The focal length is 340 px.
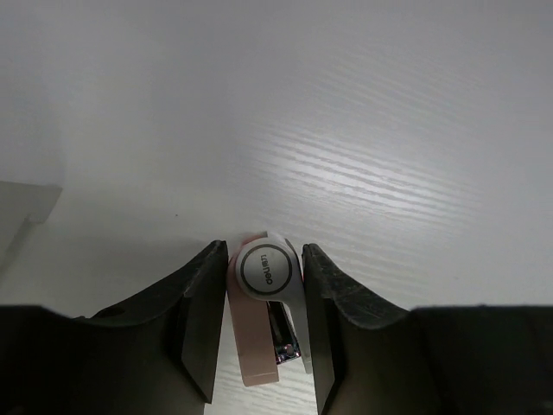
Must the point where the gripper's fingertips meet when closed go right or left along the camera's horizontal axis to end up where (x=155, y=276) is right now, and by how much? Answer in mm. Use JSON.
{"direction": "left", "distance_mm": 59}

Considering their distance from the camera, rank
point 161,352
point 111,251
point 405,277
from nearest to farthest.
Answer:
point 161,352
point 111,251
point 405,277

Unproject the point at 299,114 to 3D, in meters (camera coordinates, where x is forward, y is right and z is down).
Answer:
(0.185, 0.011, -0.054)

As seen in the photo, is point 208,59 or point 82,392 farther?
point 208,59

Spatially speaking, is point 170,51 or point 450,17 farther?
point 450,17

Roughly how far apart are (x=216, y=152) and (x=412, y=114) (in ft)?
0.373

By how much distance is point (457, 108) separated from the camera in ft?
0.648

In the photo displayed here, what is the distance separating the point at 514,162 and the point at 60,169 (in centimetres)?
25.6

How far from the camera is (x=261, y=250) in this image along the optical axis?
0.453 ft

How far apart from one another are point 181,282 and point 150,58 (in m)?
0.133

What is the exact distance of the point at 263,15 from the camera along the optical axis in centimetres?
18.2

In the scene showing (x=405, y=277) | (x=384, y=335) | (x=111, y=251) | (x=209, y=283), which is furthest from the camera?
(x=405, y=277)

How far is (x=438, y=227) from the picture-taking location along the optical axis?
19.6 centimetres

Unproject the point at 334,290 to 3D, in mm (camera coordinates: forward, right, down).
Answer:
(90, 15, 21)

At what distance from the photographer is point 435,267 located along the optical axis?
19.6 cm

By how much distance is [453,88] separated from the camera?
19.7cm

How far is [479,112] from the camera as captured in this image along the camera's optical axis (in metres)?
0.199

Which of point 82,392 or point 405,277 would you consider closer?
point 82,392

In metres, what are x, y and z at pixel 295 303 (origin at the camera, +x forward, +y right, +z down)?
(0.137, 0.007, 0.037)

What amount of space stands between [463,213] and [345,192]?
74 millimetres

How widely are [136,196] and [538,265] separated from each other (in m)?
0.239

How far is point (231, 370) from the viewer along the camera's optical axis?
18.2cm

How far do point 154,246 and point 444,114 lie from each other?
7.08 inches

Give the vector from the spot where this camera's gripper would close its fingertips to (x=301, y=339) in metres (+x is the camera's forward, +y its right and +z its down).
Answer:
(-0.011, 0.015, 0.036)

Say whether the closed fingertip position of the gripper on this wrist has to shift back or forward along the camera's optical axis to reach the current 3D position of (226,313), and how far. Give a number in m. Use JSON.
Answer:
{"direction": "forward", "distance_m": 0.031}

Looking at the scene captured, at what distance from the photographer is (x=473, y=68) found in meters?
0.199

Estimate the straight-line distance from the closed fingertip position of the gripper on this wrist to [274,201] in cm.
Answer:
4.1
